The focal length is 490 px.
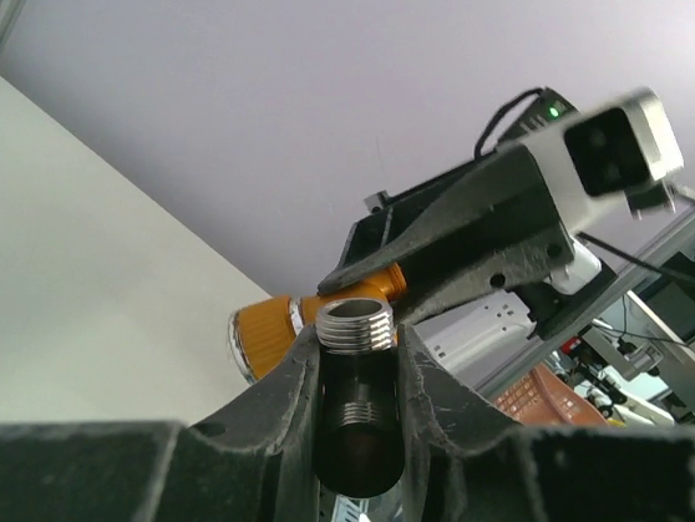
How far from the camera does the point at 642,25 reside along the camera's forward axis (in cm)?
68.2

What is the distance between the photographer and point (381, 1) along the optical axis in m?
0.723

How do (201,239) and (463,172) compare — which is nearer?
(463,172)

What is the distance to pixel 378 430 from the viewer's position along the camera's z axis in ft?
0.344

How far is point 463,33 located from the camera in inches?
28.36

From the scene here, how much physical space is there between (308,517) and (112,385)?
0.467m

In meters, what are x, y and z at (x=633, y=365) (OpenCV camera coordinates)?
(0.560, 0.205, 0.913)

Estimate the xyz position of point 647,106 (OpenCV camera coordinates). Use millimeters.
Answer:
(138, -71, 218)

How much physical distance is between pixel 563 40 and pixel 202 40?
21.67 inches

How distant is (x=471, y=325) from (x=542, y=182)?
37.6cm

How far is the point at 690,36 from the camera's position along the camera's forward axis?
2.220 ft

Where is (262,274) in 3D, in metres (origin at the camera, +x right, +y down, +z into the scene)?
(-0.154, 0.025, 0.886)

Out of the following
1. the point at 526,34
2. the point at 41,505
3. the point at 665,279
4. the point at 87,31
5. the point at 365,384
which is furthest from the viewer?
the point at 665,279

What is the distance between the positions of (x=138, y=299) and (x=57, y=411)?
19.4 cm

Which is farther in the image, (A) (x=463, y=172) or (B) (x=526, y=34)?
(B) (x=526, y=34)

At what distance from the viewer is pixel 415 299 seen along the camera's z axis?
228 mm

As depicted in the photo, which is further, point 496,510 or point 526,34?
point 526,34

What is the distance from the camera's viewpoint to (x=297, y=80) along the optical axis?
2.546 feet

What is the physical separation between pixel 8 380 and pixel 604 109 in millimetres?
498

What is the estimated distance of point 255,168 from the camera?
2.718ft

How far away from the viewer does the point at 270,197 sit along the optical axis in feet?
2.757

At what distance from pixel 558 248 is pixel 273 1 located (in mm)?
672

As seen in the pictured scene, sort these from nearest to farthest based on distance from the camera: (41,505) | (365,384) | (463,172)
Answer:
(41,505)
(365,384)
(463,172)
